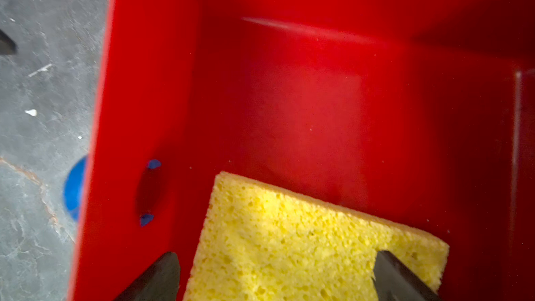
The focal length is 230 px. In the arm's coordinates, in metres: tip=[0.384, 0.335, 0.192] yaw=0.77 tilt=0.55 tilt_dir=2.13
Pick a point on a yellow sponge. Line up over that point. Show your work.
Yellow sponge: pixel (300, 235)
Going straight down, the gripper lands at: (272, 235)
Gap right in the picture ≈ 0.016 m
Gap up in the picture ≈ 0.000 m
Picture right, in the arm's axes = (cos(yaw), sin(yaw)) = (cos(0.77), sin(0.77)) = (0.718, 0.696)
Picture up, in the arm's axes = (-sin(yaw), cos(yaw)) = (-0.696, 0.718)
Move = gap right × picture right + gap up × picture up = 0.016 × (0.718, 0.696) + 0.000 × (-0.696, 0.718) = (0.011, 0.011) m
Target = tip + move = (0.384, 0.335) + (0.011, 0.011) = (0.395, 0.346) m
Distance to move = √(0.011² + 0.011²) = 0.016 m
Lined up before the move (within 0.02 m)? 0.016 < 0.02, so yes
